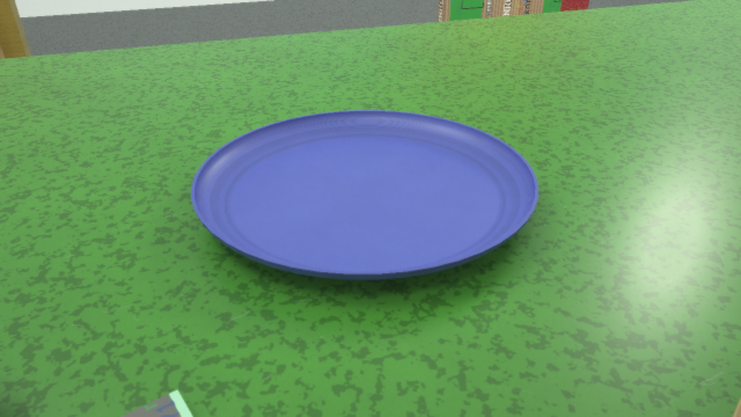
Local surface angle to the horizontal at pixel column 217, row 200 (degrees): 25
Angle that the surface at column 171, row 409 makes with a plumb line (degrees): 90
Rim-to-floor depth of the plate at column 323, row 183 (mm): 11
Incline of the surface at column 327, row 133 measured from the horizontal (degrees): 24
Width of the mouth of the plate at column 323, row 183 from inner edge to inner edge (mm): 156
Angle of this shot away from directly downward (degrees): 59
